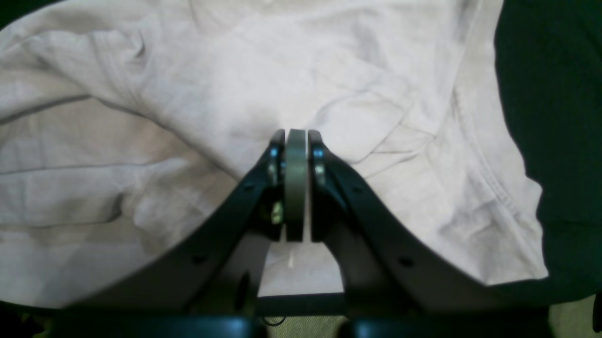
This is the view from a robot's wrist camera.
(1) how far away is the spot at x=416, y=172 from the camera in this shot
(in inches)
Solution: 6.8 inches
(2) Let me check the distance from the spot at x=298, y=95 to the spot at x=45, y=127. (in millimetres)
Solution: 177 millimetres
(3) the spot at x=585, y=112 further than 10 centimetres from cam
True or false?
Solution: true
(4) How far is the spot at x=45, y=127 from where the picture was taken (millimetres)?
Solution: 177 millimetres
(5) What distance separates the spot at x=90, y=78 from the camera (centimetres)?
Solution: 16.0 centimetres
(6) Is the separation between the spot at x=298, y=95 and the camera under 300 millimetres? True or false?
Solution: true
